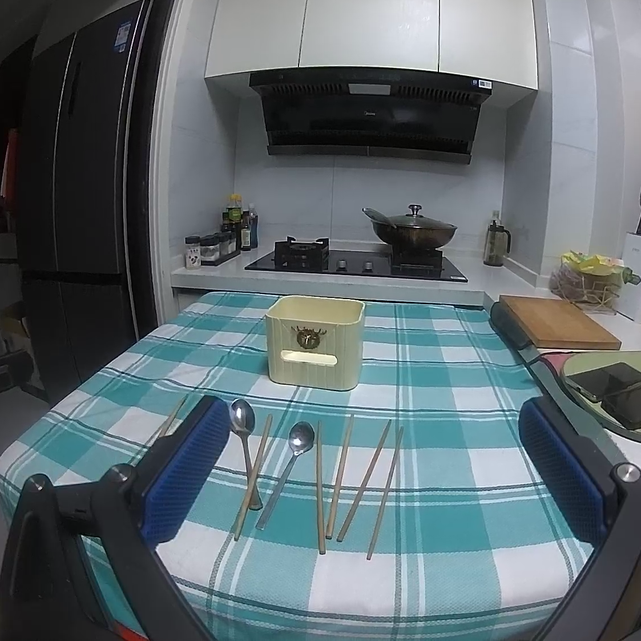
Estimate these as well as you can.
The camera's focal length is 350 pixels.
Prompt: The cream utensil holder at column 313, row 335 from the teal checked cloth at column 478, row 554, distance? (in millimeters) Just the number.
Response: 403

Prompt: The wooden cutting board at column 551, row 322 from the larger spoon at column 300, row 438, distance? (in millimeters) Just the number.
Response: 588

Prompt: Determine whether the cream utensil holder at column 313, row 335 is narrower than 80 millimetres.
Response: no

